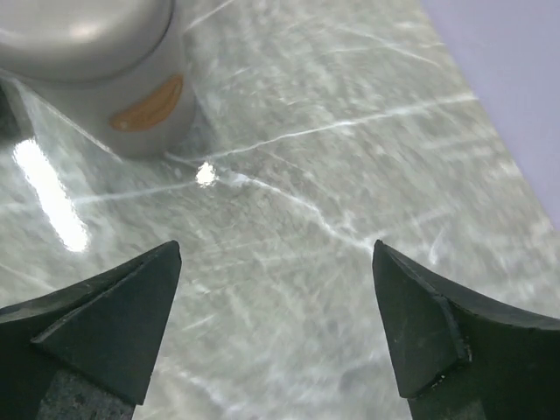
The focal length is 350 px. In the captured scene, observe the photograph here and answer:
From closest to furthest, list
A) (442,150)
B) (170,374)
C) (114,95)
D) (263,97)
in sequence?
1. (114,95)
2. (170,374)
3. (263,97)
4. (442,150)

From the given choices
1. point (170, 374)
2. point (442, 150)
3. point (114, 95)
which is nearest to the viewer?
point (114, 95)

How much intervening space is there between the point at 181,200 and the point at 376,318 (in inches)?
8.36

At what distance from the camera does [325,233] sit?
0.328 metres

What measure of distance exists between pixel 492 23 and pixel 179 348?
43.9cm

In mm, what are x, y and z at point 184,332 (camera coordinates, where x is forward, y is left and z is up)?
(297, 89, -108)

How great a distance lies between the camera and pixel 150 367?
0.121 metres

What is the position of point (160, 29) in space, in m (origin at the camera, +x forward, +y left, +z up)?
(0.175, 0.064, 0.091)

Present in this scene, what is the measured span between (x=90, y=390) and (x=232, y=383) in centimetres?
24.0

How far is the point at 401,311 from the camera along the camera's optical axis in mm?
112

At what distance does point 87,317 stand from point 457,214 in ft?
1.152

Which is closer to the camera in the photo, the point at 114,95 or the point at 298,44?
the point at 114,95

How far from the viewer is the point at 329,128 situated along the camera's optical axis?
0.341 m

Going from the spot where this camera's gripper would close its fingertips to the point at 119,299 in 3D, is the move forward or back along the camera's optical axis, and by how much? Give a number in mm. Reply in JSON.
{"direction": "back", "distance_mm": 51}

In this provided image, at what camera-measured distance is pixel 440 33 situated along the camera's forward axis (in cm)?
37.2

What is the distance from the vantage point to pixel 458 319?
0.245 feet

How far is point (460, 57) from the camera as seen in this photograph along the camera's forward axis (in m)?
0.368

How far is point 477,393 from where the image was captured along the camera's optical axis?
69 mm

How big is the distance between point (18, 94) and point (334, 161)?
0.290 m

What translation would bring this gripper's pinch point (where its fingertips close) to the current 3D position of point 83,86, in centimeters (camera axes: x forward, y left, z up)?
(2.4, 9.8, 8.1)

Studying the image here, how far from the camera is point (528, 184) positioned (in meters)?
0.370

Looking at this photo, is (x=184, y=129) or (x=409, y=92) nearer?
(x=184, y=129)

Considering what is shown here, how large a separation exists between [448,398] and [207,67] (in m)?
0.327

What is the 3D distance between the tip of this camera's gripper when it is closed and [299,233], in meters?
0.176

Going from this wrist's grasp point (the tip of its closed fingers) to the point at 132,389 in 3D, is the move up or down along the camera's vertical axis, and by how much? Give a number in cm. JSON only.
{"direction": "down", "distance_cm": 3.8}

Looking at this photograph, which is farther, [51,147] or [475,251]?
[475,251]

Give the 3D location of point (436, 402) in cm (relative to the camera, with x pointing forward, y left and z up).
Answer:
(8.7, -3.8, -5.0)
